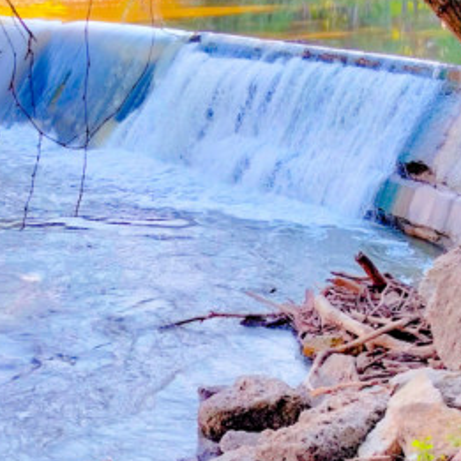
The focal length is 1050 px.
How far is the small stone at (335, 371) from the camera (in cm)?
721.1
